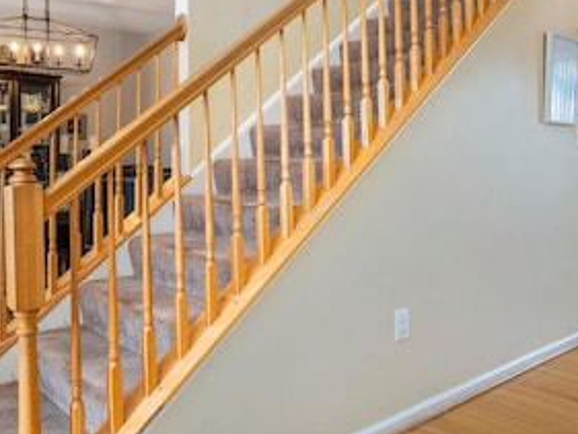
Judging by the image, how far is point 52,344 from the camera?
229 cm

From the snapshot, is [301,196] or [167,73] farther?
[167,73]

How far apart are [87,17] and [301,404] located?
5.55m

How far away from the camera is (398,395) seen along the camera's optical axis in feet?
8.29

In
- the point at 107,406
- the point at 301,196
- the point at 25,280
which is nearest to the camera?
the point at 25,280

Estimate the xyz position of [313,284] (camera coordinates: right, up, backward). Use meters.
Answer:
(0.08, -0.23, -2.09)

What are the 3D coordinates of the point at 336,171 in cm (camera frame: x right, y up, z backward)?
(17, 18, -220)

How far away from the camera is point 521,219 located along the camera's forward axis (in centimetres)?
318

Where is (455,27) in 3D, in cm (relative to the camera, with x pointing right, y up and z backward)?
(78, 91, -271)

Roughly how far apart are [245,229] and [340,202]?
42 centimetres

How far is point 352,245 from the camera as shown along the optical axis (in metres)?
2.21

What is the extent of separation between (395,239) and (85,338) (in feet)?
4.37

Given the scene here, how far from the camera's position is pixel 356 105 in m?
2.72

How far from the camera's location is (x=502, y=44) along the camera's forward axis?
2913mm

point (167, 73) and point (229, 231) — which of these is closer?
point (229, 231)

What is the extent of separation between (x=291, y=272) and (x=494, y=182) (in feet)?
4.73

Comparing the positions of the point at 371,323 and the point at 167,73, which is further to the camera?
the point at 167,73

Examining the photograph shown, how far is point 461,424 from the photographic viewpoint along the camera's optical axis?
2.64 meters

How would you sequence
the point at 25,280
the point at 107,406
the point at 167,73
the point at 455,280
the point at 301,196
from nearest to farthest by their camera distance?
the point at 25,280
the point at 107,406
the point at 301,196
the point at 455,280
the point at 167,73

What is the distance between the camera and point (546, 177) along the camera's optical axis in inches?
132

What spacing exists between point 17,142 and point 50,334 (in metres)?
0.84

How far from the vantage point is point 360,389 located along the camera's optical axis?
2352 millimetres

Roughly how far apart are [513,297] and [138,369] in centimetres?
204
